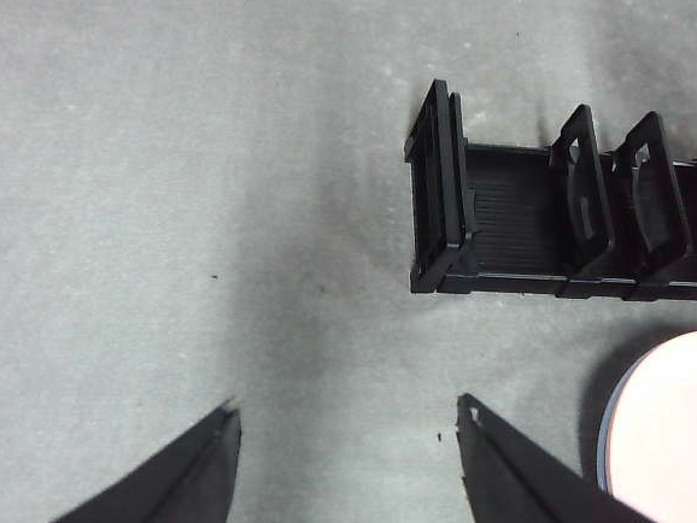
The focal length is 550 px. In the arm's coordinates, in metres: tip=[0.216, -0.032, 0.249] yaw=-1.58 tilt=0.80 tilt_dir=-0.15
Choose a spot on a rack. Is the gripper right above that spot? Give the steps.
Rack: pixel (522, 222)
Going straight down, the gripper lands at: (300, 492)
Gap right in the picture ≈ 0.161 m
Gap up in the picture ≈ 0.191 m
Picture right, in the arm's axes = (cos(yaw), sin(yaw)) = (cos(-1.58), sin(-1.58)) = (-0.009, -1.000)
Picture up, in the arm's axes = (-sin(yaw), cos(yaw)) = (1.000, -0.009)
Move = gap right × picture right + gap up × picture up = 0.161 × (-0.009, -1.000) + 0.191 × (1.000, -0.009) = (0.190, -0.163) m
Target = tip + move = (0.216, -0.032) + (0.190, -0.163) = (0.406, -0.195) m
Distance to move = √(0.190² + (-0.163)²) = 0.250 m
Lined up (within 0.02 m)? 0.250 ≥ 0.02, so no
